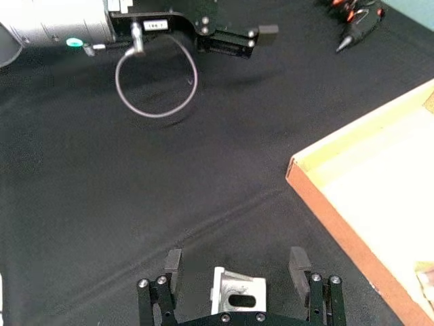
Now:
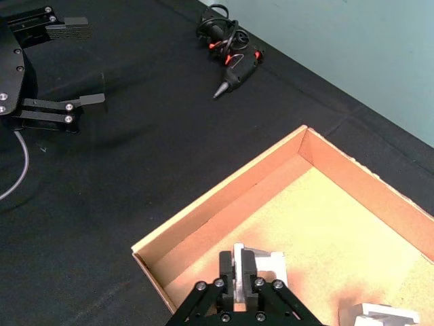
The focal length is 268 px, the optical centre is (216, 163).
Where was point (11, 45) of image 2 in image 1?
out of view
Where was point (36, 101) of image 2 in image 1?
[229, 28]
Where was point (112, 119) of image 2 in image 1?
[243, 63]
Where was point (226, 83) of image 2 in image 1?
[349, 38]
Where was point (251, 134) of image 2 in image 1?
[373, 86]
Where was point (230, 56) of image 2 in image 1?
[353, 13]
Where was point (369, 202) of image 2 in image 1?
out of view
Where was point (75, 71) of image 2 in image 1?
hidden
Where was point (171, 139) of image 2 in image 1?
[298, 84]
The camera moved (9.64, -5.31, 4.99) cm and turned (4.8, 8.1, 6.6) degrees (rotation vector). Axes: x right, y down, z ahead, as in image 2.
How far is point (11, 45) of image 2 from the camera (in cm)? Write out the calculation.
In image 1: out of view, so can't triangulate
Depth: about 19.9 cm
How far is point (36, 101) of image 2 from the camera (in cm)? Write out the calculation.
In image 1: (229, 28)
Lens distortion: small
Without the rotation = (229, 28) rotated by (-4.8, -8.1, -6.6) degrees = (177, 56)
Parallax in x = 177 - 36 = 141 px
Pixels from centre = 177 - 216 = -39 px
Depth = (focal length * move right - pixels from centre * move ahead) / parallax = (268 * 9.64 - (-39) * 4.99) / 141 = (2583.52 - (-194.61)) / 141 = 2778.13 / 141 = 19.7 cm
